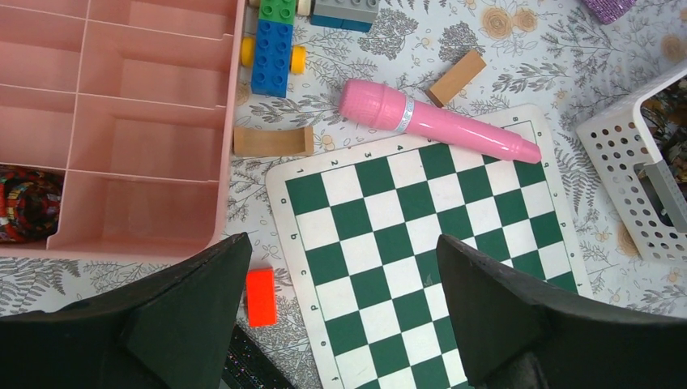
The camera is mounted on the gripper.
Let me know the depth of the spot at column 608, row 173. I need it in centimeters. Return JSON. -> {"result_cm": 40.6}
What's the camera's distance to the spot at column 503, row 156? I need it in centimeters. Return JSON. -> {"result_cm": 38.0}
What's the 3D distance the spot at column 131, row 292 to the spot at column 608, row 173? I need it in centimeters. Return JSON. -> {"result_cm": 48.8}
What depth does the camera see the spot at column 330, row 135 at? I need it in centimeters. Return JSON. -> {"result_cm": 36.8}
